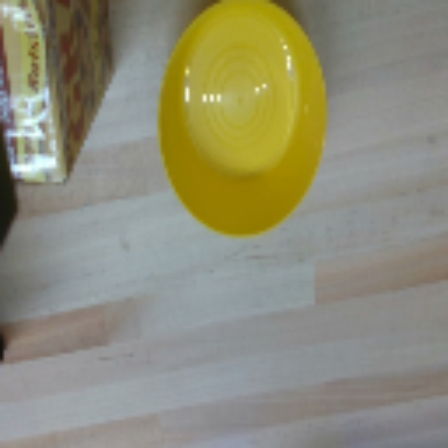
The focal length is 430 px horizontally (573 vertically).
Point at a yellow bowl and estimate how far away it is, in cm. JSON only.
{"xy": [243, 110], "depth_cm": 36.1}
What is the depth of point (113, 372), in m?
0.444
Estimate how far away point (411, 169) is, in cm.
36.1
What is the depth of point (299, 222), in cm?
38.1
